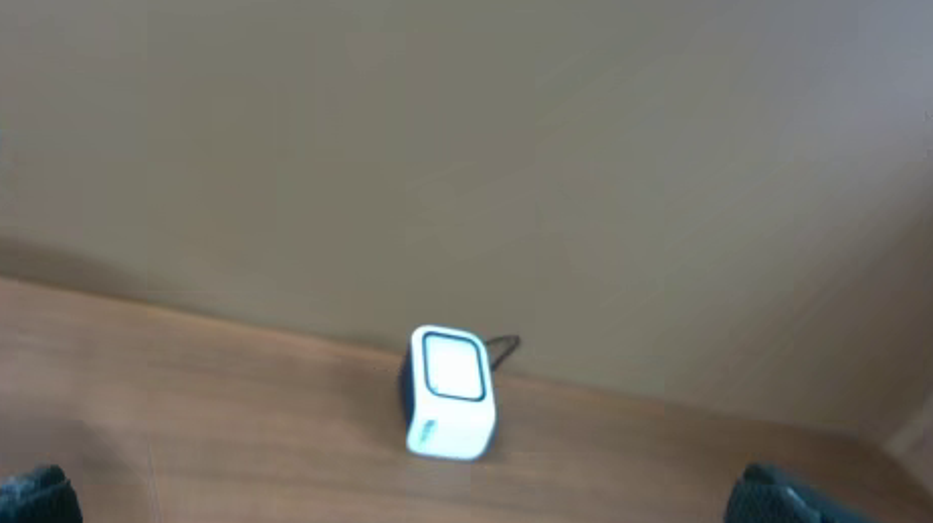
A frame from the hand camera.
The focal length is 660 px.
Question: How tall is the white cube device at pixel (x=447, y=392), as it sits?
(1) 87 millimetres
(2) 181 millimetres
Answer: (1)

